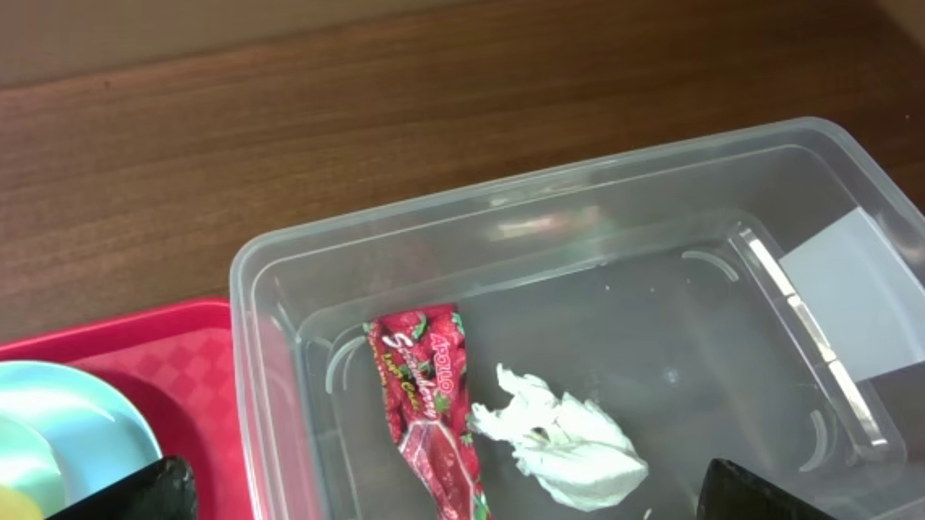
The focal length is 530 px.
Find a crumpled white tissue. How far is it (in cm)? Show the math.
Location: (564, 446)
Edge pixels: (524, 474), (590, 400)
Apparent size = √((590 - 524)² + (474 - 400)²) = 99 px
Physical size ≈ 5.1 cm
Distance = focal length · physical size / apparent size = 530 · 5.1 / 99 = 27.3 cm
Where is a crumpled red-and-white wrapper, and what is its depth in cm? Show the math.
Location: (438, 423)
Edge pixels: (395, 445), (469, 427)
Apparent size = √((469 - 395)² + (445 - 427)²) = 76 px
Physical size ≈ 4.0 cm
Distance = focal length · physical size / apparent size = 530 · 4.0 / 76 = 27.9 cm
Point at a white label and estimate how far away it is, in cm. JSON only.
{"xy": [864, 277], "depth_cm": 27.6}
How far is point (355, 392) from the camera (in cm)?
29.9
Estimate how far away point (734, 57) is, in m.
0.443
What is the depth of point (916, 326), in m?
0.256
